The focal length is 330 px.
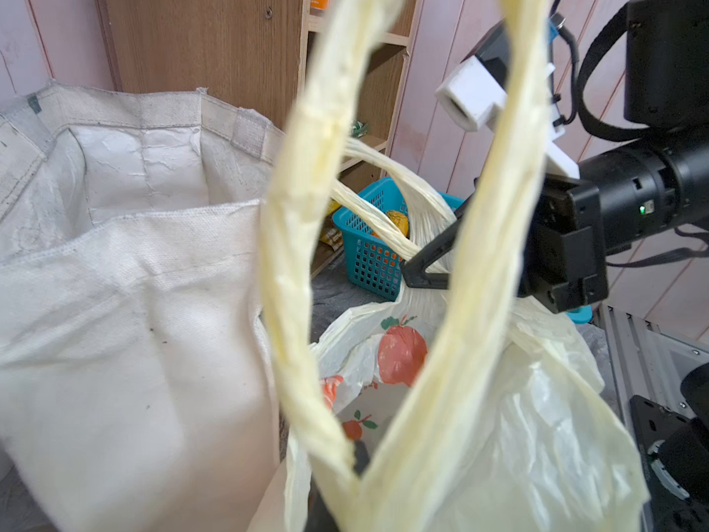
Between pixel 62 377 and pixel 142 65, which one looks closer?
pixel 62 377

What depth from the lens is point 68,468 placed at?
137 mm

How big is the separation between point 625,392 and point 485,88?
485 mm

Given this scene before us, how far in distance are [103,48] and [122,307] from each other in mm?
481

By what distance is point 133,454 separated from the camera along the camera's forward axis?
168 mm

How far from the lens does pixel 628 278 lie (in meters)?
0.60

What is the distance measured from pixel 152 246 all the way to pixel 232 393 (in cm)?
9.5

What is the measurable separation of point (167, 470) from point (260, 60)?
1.072ft

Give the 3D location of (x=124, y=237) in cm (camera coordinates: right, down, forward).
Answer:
(-8.8, -1.0, 12.4)

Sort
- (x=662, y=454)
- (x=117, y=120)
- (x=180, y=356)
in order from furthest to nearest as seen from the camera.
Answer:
(x=662, y=454)
(x=117, y=120)
(x=180, y=356)

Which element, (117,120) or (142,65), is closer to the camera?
(117,120)

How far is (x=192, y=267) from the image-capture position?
0.14m

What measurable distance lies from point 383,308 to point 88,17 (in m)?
0.51

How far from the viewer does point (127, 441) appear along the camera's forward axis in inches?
6.41

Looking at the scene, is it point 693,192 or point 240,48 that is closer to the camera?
point 693,192

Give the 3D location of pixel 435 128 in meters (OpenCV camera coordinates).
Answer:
(0.156, -0.248, 0.651)

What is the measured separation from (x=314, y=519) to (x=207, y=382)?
0.13 m

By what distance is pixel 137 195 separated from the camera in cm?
33.1

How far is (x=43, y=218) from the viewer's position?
202mm

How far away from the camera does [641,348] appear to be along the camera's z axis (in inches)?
21.57

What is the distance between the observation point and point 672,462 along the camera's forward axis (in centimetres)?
35.0

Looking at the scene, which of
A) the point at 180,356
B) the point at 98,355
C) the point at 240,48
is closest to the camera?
the point at 98,355

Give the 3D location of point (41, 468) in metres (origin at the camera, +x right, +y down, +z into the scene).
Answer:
(-0.120, 0.072, 0.121)
